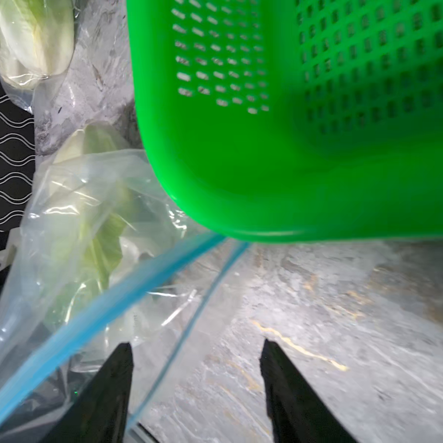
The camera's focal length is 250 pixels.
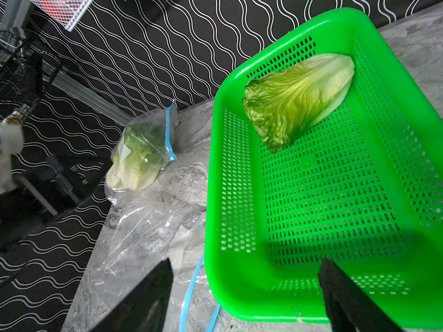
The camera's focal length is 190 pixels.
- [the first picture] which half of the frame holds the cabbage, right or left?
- left
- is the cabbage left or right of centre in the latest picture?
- right
